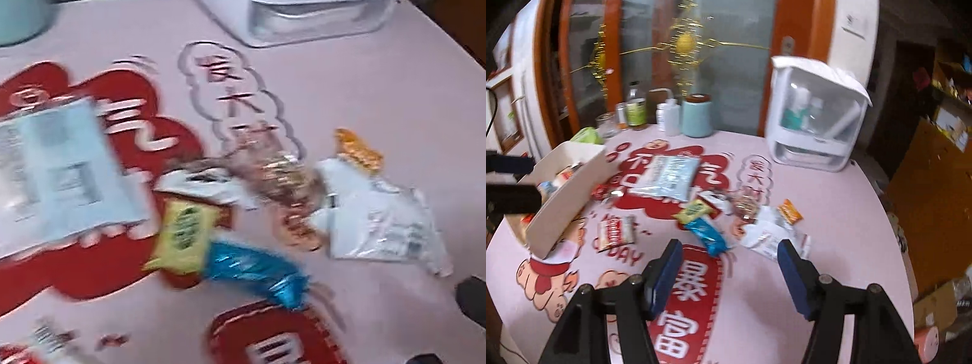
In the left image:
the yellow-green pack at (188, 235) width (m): 0.041
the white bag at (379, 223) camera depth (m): 0.370
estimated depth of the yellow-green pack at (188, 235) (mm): 384
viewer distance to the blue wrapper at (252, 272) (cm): 36.7
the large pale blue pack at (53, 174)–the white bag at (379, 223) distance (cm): 26.0
